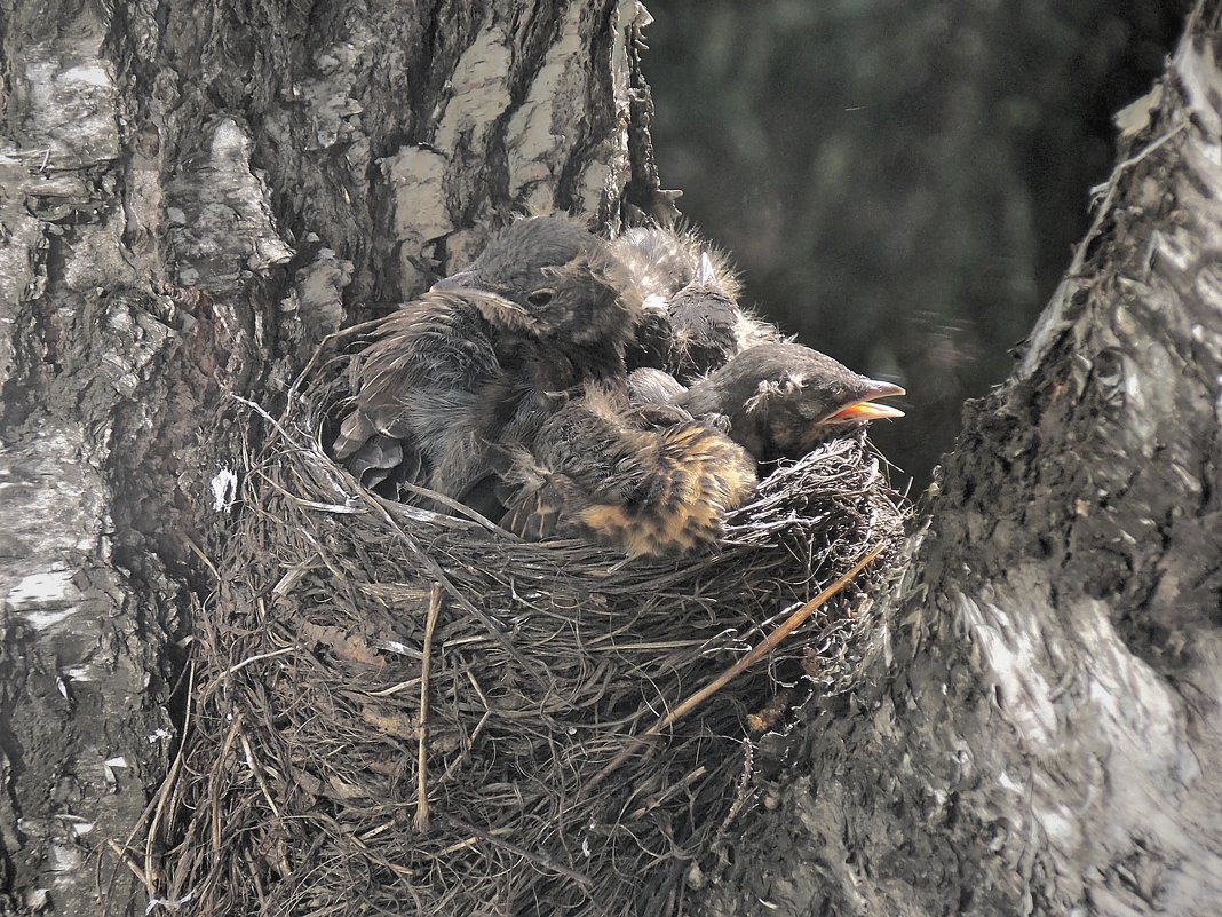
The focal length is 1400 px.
The nestling bird at (489, 354) sits thirty-one centimetres from the camera.
The estimated depth of the long thin stick at (738, 666) from the camera is twenty-eight centimetres.
Physically, the long thin stick at (738, 666) is about eight centimetres in length.
The range from the camera to the baby bird with open beak at (786, 398) is thirty-one centimetres.
